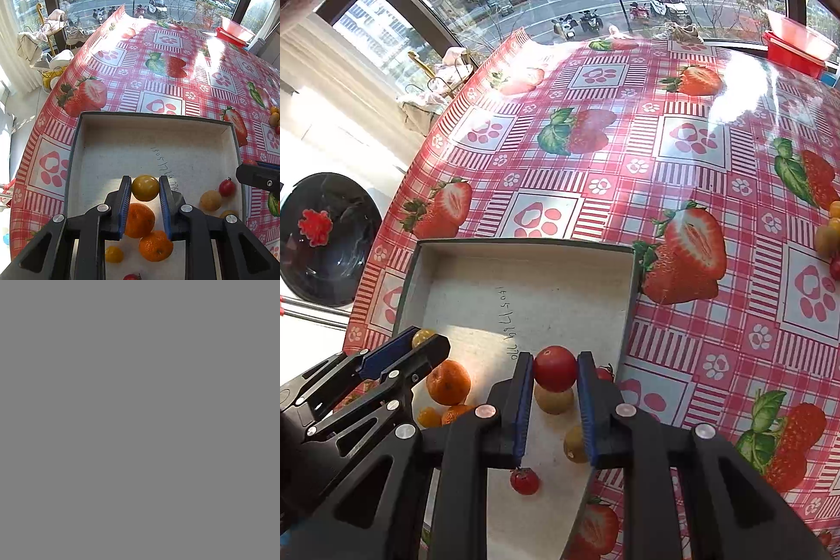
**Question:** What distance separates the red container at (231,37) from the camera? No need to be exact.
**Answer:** 90 cm

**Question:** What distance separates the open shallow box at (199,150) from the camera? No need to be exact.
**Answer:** 19 cm

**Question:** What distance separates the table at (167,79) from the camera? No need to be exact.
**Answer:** 26 cm

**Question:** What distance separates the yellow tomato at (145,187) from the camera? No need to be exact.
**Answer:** 11 cm

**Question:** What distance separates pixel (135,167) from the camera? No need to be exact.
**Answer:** 18 cm

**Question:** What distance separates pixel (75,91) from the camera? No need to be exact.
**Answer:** 21 cm

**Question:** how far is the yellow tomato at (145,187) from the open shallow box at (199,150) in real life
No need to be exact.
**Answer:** 12 cm

